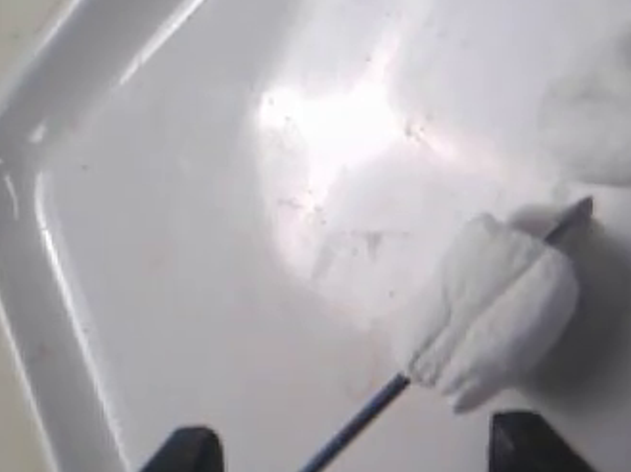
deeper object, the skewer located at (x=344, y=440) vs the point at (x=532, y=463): the skewer located at (x=344, y=440)
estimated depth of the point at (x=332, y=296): 0.171 m
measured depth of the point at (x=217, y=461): 0.112 m
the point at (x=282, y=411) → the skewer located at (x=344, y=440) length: 0.016 m
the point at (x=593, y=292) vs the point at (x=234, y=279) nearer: the point at (x=593, y=292)
